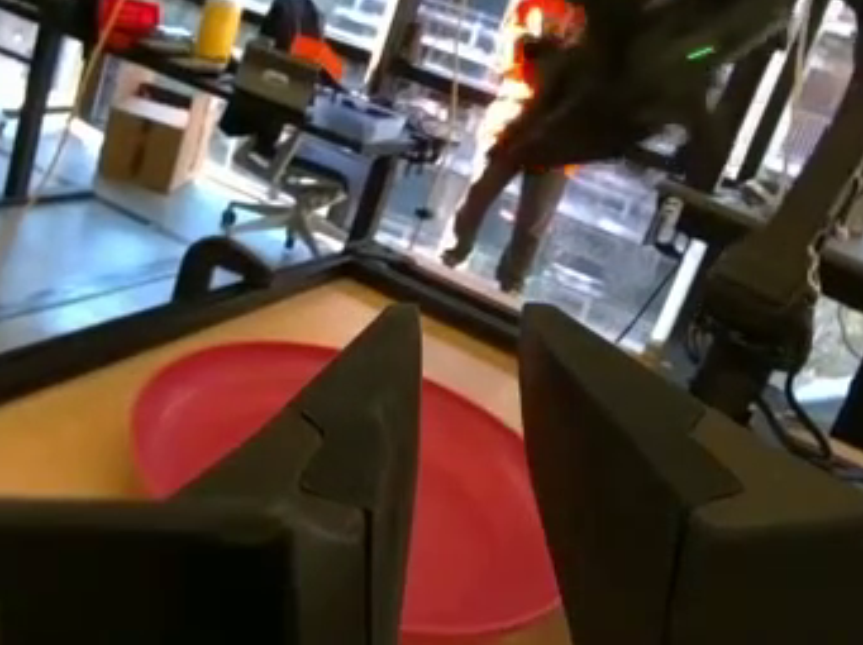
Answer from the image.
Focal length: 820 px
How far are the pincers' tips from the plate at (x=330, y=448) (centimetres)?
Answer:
4.5
